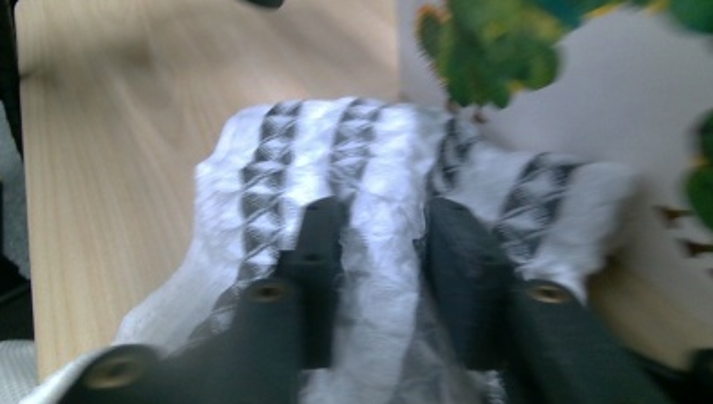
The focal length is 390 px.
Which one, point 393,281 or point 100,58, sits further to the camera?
point 100,58

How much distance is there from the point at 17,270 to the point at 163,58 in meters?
0.271

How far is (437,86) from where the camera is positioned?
5.71 inches

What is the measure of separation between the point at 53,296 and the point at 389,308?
0.140 metres

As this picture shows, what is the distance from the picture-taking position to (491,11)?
0.105 m

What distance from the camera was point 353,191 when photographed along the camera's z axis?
93 mm

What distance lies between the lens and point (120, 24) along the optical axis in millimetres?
247

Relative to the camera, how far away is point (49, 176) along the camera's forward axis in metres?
0.181

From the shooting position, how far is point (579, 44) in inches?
3.55

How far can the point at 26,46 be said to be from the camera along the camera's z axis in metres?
0.251

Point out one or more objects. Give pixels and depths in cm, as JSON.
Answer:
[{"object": "cloth", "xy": [364, 160], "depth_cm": 9.7}]

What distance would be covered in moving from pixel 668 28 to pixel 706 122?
0.020 meters

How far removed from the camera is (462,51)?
124mm

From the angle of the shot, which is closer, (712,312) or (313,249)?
(313,249)

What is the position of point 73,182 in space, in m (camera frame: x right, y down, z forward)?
(-0.130, -0.009, 0.176)

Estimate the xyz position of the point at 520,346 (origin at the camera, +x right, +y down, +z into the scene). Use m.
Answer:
(0.024, 0.022, 0.058)

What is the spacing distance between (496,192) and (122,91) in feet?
0.671
